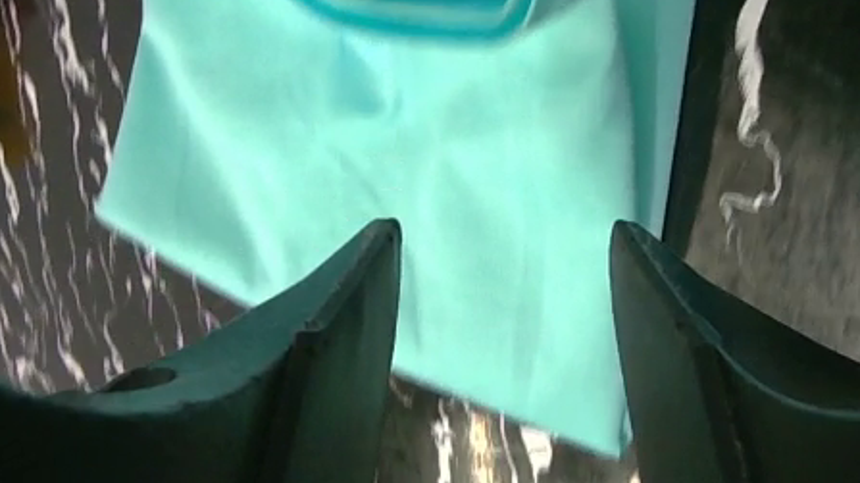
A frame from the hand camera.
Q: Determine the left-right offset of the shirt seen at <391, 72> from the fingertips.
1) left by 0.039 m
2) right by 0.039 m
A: 1)
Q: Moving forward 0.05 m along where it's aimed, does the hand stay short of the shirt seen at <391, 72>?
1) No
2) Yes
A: 2)
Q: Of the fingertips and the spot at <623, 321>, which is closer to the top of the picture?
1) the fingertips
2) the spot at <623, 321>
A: 1)
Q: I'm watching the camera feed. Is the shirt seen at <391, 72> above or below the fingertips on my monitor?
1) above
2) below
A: 1)
